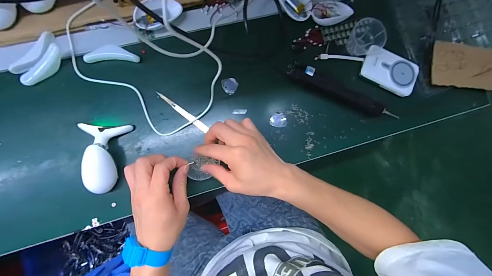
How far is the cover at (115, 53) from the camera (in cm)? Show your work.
Opposite edges: (82, 57), (139, 57)
Actual size ≈ 10.2 cm
Size in pixels = 139 − 82 = 57 px
Focal length ≈ 230 px
Depth = focal length × actual size / size in pixels = 230 × 10.2 / 57 = 41.2 cm
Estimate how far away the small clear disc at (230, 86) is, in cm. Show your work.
Opposite edges: (221, 84), (238, 84)
Actual size ≈ 3.4 cm
Size in pixels = 238 − 221 = 17 px
Depth = focal length × actual size / size in pixels = 230 × 3.4 / 17 = 46.0 cm
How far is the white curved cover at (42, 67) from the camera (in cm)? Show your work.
Opposite edges: (58, 45), (22, 84)
Actual size ≈ 9.0 cm
Size in pixels = √((58 − 22)² + (84 − 45)²) = 53 px
Depth = focal length × actual size / size in pixels = 230 × 9.0 / 53 = 39.1 cm
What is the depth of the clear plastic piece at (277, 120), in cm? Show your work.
Opposite edges: (269, 121), (287, 121)
Actual size ≈ 3.4 cm
Size in pixels = 287 − 269 = 18 px
Depth = focal length × actual size / size in pixels = 230 × 3.4 / 18 = 43.4 cm
